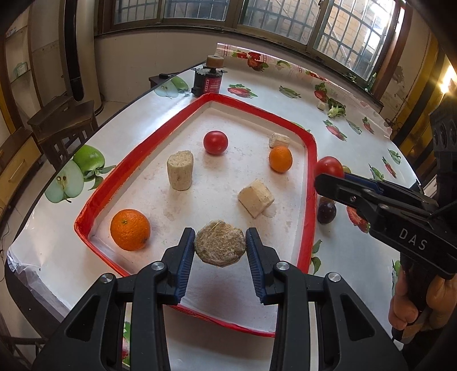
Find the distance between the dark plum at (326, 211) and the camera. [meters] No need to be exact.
About 0.19 m
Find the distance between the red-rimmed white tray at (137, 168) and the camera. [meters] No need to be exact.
About 0.18 m
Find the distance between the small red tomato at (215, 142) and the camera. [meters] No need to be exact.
About 0.21 m
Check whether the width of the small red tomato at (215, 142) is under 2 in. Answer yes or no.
Yes
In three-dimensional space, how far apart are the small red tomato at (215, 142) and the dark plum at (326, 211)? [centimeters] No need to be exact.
About 16 cm
